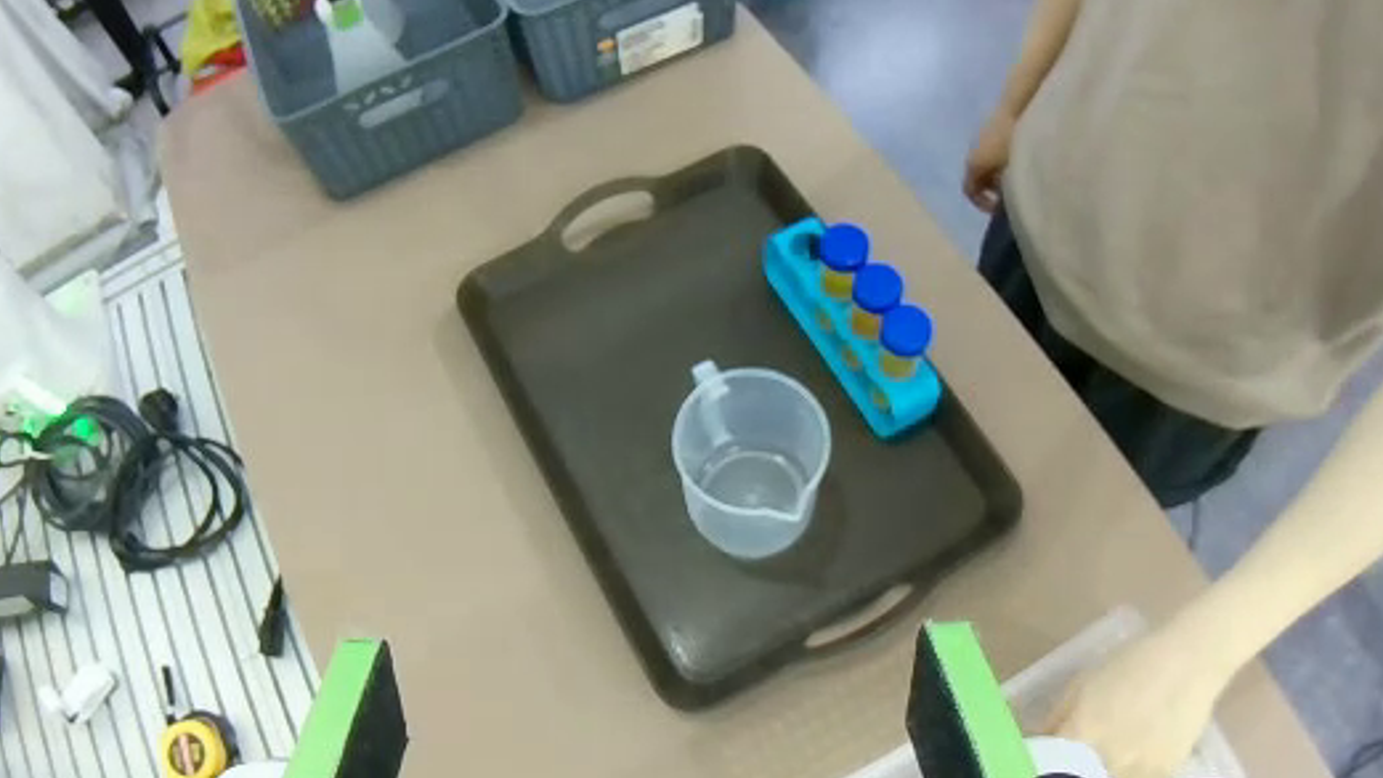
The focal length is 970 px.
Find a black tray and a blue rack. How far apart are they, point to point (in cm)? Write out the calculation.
Black tray: at (595, 333), depth ≈ 75.7 cm
Blue rack: at (890, 402), depth ≈ 64.8 cm
Gap across the image ≈ 21.3 cm
Depth gap = 75.7 − 64.8 = 10.9 cm
Total distance = √(gap across the image² + depth gap²) = √(21.3² + 10.9²) = 23.9 cm
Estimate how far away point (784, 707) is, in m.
0.614
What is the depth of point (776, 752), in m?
0.600
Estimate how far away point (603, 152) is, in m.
0.847
